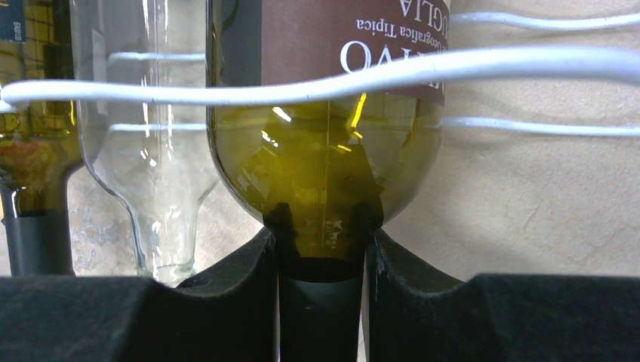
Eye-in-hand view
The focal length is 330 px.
**Question:** Along the line the hand is pointing, how far ahead of the fingertips does the bottle at (41, 158) lie?
**Answer:** 0.036 metres.

**Question:** From the wrist camera, does the bottle at (41, 158) show up left or right of the gripper?
**Answer:** Left.

**Question:** Is the brown label within 0.04 metres of the gripper's line of approach?
**Answer:** No.

